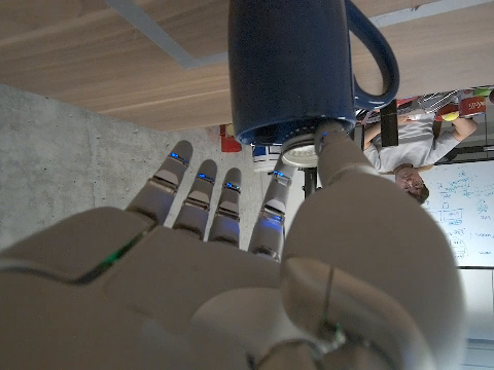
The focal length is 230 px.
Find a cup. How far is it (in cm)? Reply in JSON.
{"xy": [288, 62], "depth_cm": 12.2}
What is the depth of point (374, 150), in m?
1.55
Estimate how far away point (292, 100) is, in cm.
12.0
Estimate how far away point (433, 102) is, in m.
0.73
